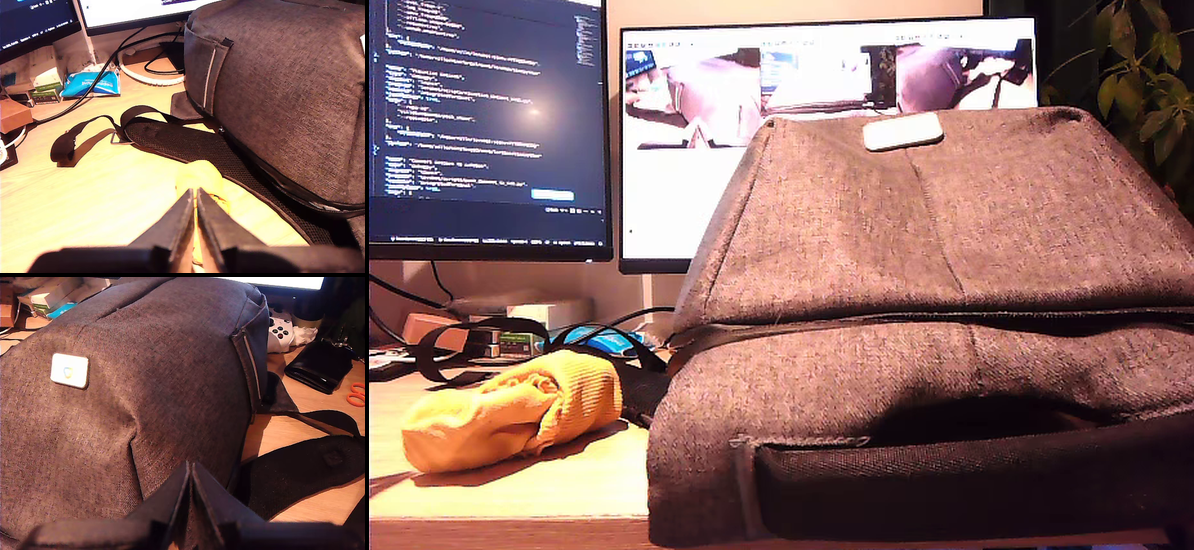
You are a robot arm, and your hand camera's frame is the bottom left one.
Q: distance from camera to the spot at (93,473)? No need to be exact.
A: around 22 centimetres
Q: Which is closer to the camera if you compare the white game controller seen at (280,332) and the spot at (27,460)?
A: the spot at (27,460)
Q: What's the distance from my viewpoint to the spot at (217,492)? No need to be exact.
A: around 9 centimetres
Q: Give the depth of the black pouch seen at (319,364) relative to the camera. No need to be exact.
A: around 48 centimetres
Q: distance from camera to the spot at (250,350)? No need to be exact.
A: around 33 centimetres
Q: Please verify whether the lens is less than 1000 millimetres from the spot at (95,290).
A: yes
